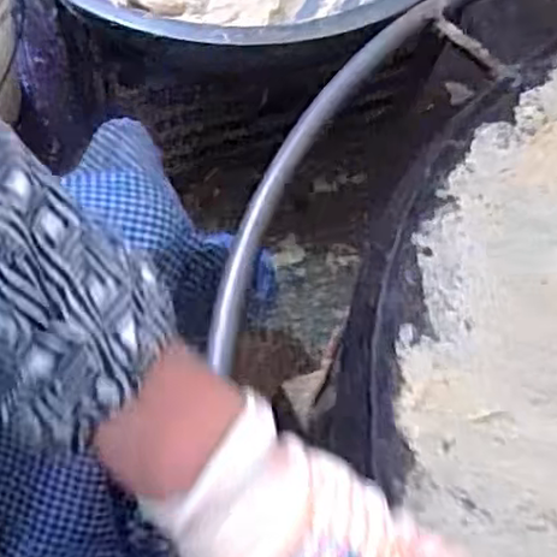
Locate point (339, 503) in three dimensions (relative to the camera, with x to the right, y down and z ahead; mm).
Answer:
(25, 95, 365)

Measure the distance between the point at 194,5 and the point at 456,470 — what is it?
60.0cm

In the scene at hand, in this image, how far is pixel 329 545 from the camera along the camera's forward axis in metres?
0.348

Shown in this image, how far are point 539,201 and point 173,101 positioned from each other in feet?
1.640

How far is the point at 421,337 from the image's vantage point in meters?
0.442

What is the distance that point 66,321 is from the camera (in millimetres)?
300

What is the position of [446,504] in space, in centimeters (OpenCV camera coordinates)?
(7.9, 10.7, 41.3)

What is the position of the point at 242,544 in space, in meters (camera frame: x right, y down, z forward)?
(-0.017, 0.106, 0.340)

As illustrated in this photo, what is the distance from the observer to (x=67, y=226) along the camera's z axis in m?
0.312

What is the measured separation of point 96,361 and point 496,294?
24.4 centimetres

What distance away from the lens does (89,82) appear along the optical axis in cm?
84.0

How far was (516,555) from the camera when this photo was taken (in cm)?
41.0

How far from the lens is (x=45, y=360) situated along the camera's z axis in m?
0.301

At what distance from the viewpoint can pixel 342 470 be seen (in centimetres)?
37.7

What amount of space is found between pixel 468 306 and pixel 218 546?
0.195 m

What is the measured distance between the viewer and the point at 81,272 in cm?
31.1

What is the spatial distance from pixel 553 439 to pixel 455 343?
0.213 feet
